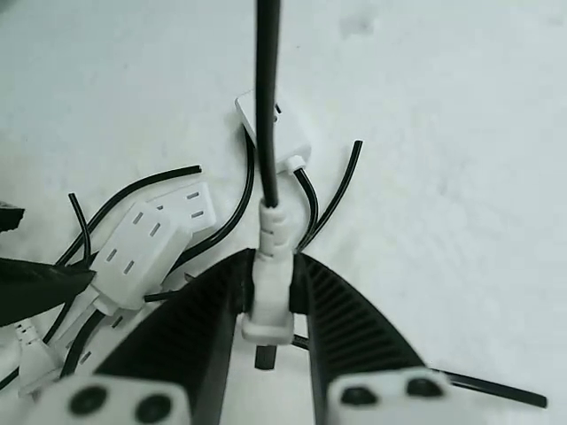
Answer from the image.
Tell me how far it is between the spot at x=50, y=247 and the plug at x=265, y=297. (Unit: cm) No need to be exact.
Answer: 18
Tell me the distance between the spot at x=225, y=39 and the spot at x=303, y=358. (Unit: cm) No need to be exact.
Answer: 22
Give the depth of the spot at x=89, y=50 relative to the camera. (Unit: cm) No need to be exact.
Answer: 31
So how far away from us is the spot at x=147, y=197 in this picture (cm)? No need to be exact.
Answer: 25
